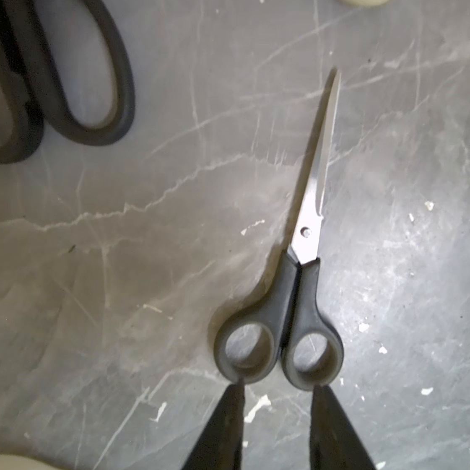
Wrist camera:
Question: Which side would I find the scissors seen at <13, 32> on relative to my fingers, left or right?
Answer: left

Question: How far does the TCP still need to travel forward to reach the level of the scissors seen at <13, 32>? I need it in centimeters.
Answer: roughly 5.5cm

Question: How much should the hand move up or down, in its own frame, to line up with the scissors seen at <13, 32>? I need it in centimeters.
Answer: 10.5cm up

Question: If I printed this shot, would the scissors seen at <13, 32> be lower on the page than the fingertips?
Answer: no

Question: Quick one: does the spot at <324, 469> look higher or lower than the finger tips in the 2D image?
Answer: lower

